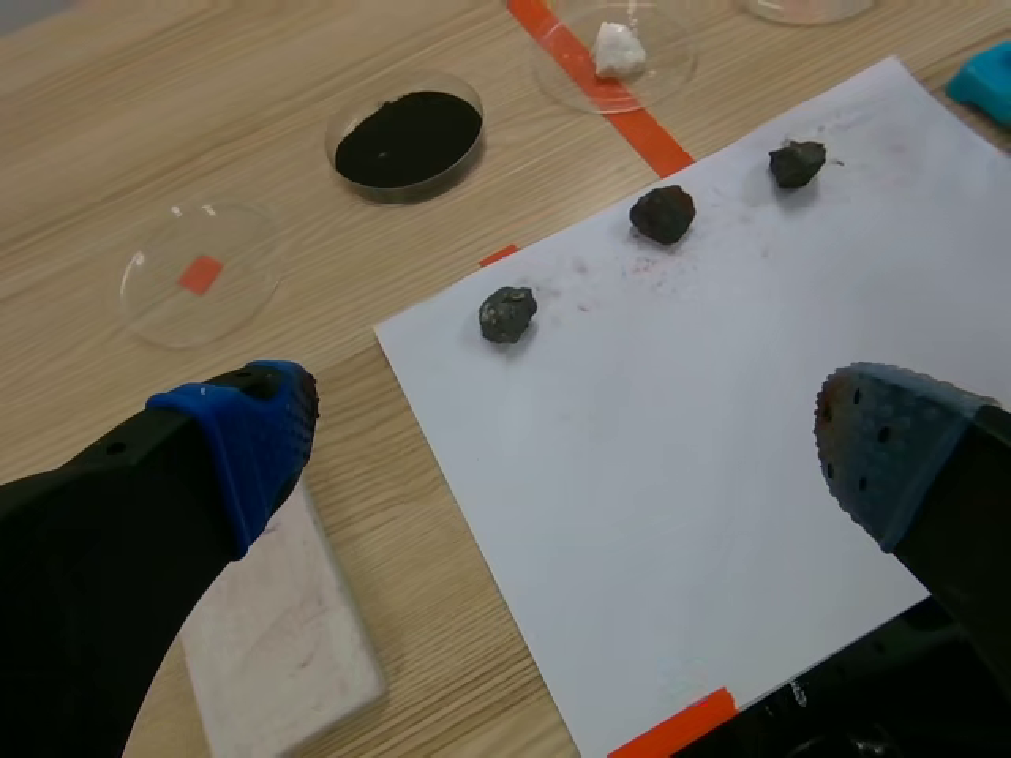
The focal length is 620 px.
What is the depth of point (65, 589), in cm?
6.3
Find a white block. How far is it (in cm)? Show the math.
Pixel: (275, 622)
Endpoints: (185, 661), (349, 595)
Apparent size = sqrt((349 - 185)^2 + (661 - 595)^2) = 177 px
Physical size: about 6.4 cm
Depth = focal length * physical size / apparent size = 620 * 6.4 / 177 = 22.4 cm
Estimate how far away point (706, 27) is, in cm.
35.6
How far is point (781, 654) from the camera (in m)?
0.212
